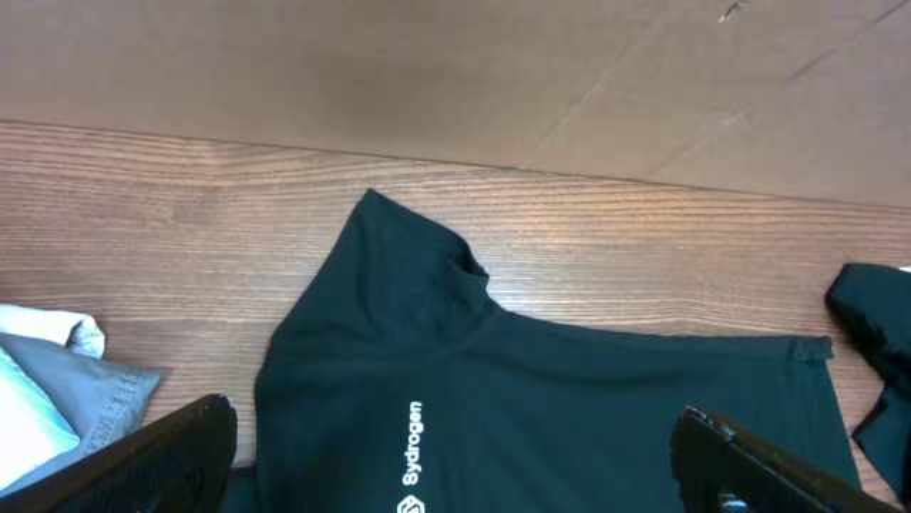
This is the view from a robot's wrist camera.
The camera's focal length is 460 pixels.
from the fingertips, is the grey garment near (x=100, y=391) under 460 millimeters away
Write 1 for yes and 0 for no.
1

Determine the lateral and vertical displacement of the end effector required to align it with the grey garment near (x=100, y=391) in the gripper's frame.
237 millimeters left; 141 millimeters down

